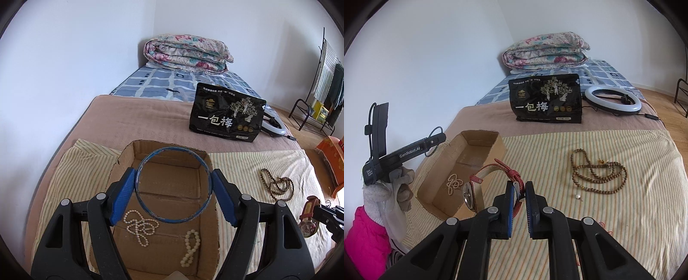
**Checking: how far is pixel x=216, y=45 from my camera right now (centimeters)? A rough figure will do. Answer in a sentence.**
Pixel x=216, y=45 lies at roughly 83 centimeters from the camera.

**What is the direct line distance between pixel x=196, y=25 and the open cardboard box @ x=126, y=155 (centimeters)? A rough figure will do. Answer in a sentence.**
Pixel x=196, y=25 and the open cardboard box @ x=126, y=155 are 152 centimeters apart.

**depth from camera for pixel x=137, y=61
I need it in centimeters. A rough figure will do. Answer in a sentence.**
The distance from the camera to pixel x=137, y=61 is 92 centimeters.

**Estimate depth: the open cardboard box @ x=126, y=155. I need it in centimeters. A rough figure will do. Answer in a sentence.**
In camera coordinates, the open cardboard box @ x=126, y=155 has a depth of 25 centimeters.

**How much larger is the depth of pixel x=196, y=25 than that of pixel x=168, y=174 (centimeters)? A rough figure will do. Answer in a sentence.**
Relative to the camera, pixel x=196, y=25 is deeper than pixel x=168, y=174 by 78 centimeters.

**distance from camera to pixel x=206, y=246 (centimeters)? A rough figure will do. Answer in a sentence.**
Relative to the camera, pixel x=206, y=246 sits at a depth of 15 centimeters.

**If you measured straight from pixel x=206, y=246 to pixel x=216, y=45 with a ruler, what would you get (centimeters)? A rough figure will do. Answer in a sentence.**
Going straight from pixel x=206, y=246 to pixel x=216, y=45 covers 115 centimeters.

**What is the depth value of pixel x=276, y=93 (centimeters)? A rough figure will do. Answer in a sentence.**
Pixel x=276, y=93 lies at roughly 146 centimeters from the camera.

